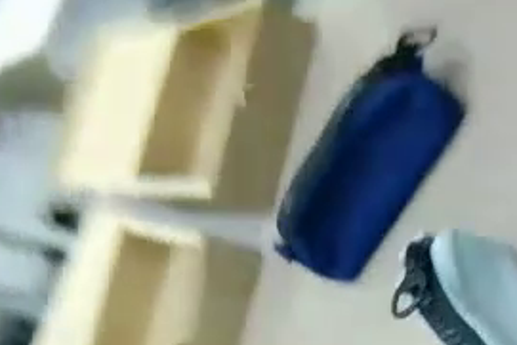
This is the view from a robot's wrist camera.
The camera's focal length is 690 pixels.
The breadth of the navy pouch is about 99 millimeters.
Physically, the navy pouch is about 204 millimeters in length.
